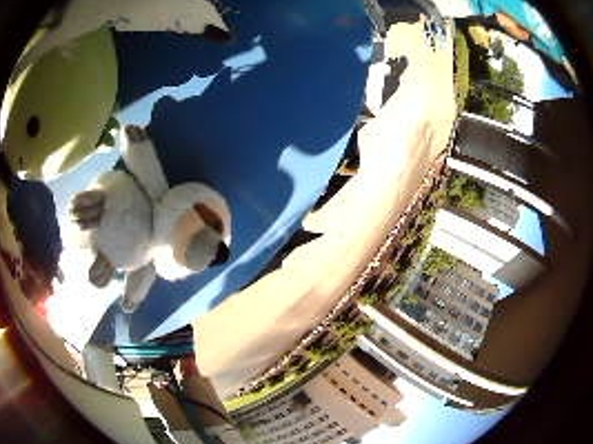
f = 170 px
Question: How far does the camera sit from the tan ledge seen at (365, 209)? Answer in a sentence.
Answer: Relative to the camera, the tan ledge seen at (365, 209) sits at a depth of 90.7 inches.

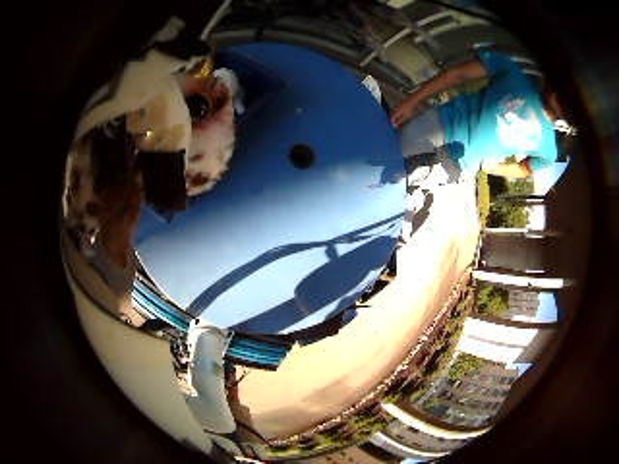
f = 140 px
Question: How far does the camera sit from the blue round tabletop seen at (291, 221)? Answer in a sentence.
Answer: Relative to the camera, the blue round tabletop seen at (291, 221) sits at a depth of 14.9 inches.

